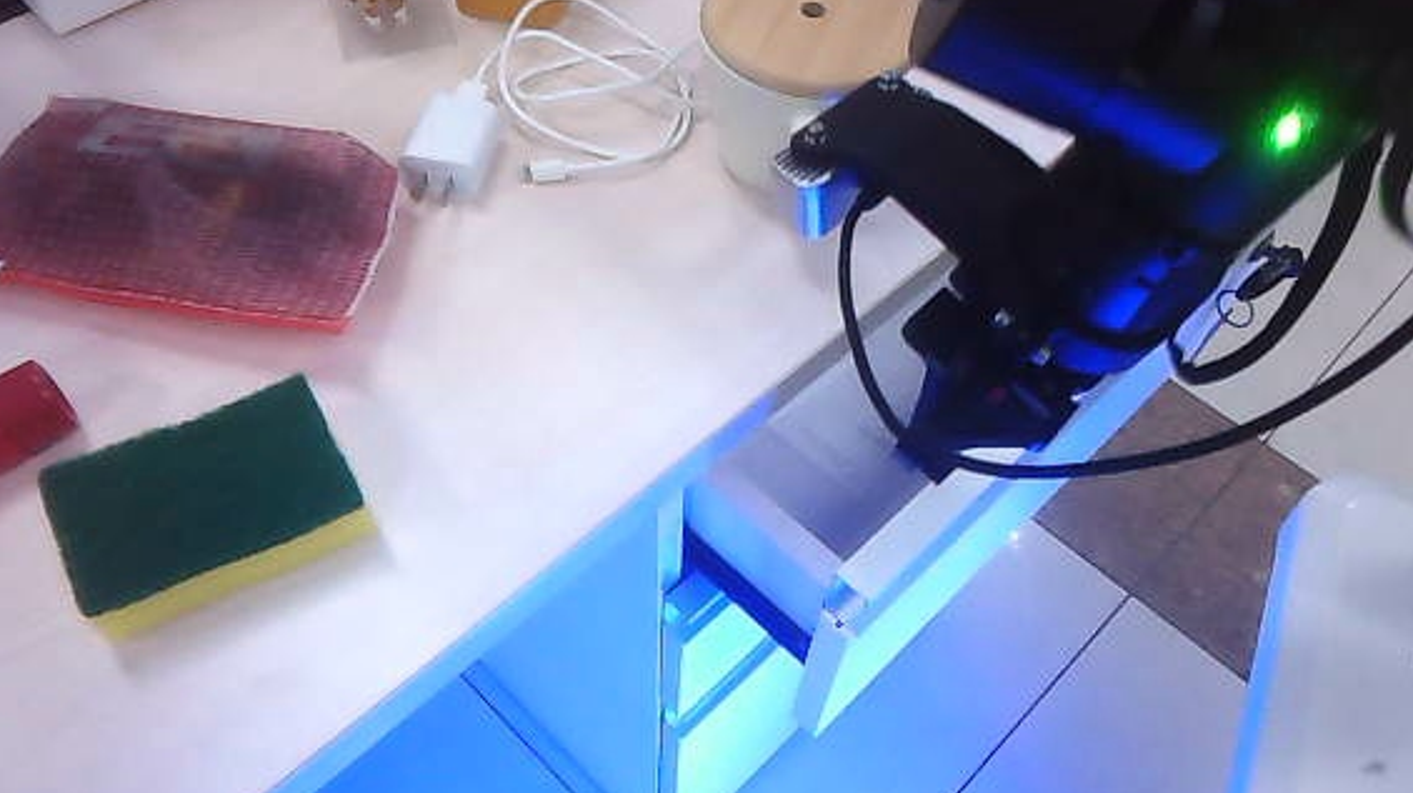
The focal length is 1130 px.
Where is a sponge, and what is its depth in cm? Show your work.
Position in the image: (178, 516)
Edges: (169, 428), (235, 588)
Size in pixels = √((235 − 169)² + (588 − 428)²) = 173 px
Physical size ≈ 6.9 cm
Depth = focal length × physical size / size in pixels = 1130 × 6.9 / 173 = 45.1 cm
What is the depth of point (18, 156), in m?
0.52
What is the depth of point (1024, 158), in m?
0.35
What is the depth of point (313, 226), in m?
0.50
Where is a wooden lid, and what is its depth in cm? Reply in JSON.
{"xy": [801, 21], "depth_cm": 52.0}
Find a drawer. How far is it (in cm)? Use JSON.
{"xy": [844, 591], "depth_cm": 49.5}
